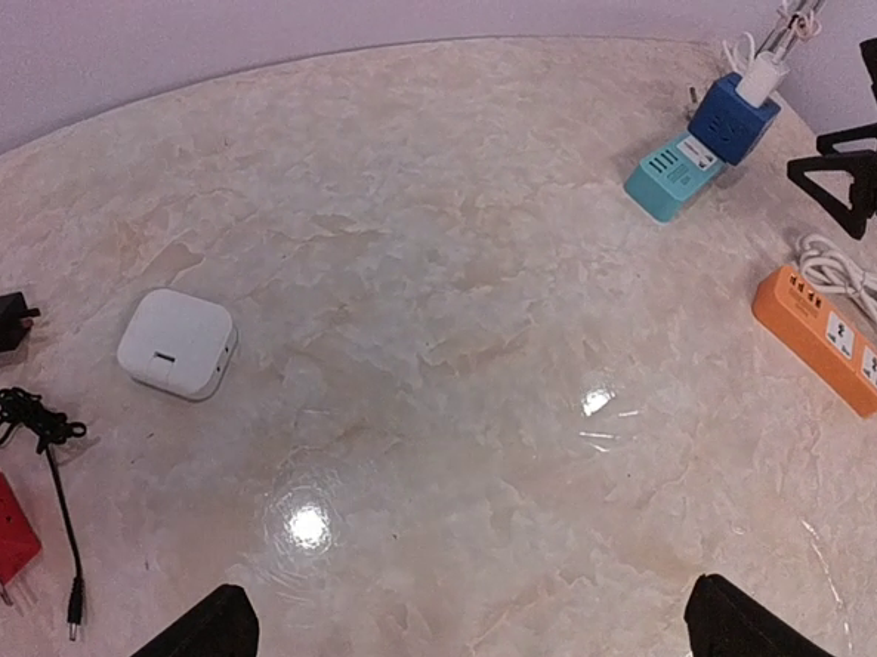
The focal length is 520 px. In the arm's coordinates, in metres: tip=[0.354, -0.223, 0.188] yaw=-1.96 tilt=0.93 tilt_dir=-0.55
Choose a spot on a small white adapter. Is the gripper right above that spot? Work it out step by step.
Small white adapter: at (181, 336)
Where the gripper would land: (397, 601)
Gap right in the picture ≈ -0.131 m
Gap up in the picture ≈ 0.134 m
Picture right, in the arm's axes = (cos(yaw), sin(yaw)) = (cos(-1.96), sin(-1.96)) = (-0.379, -0.925)
Picture up, in the arm's axes = (-sin(yaw), cos(yaw)) = (0.925, -0.379)
Move = gap right × picture right + gap up × picture up = -0.131 × (-0.379, -0.925) + 0.134 × (0.925, -0.379) = (0.174, 0.070) m
Target = tip + move = (0.354, -0.223) + (0.174, 0.070) = (0.528, -0.153) m
Distance to move = √(0.174² + 0.070²) = 0.188 m
Lined up (within 0.02 m)? 0.188 ≥ 0.02, so no
